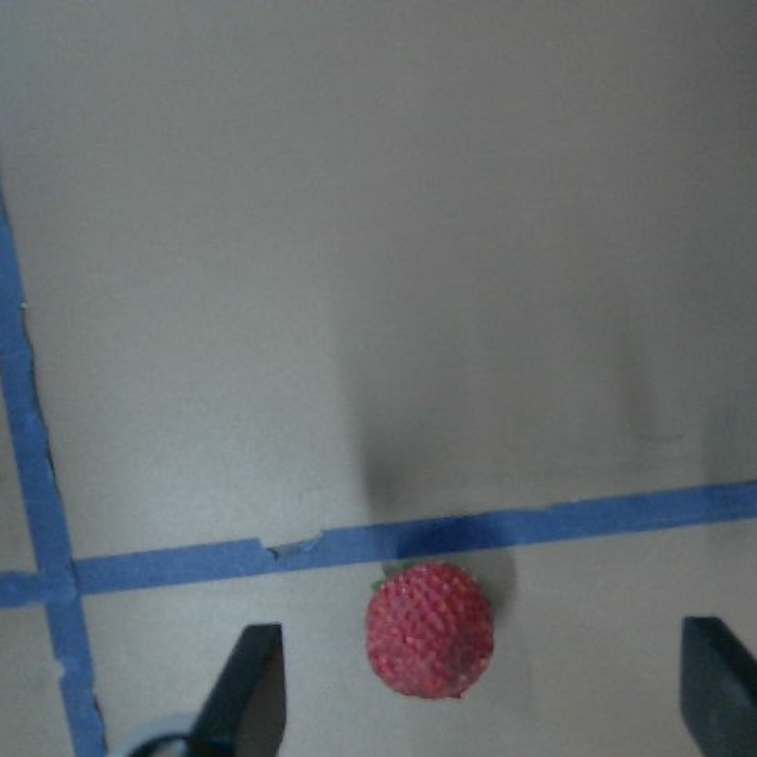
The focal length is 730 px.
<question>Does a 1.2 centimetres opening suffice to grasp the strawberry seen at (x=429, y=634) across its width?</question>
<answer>No.</answer>
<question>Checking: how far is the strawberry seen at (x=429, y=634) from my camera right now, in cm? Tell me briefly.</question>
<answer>About 16.4 centimetres.</answer>
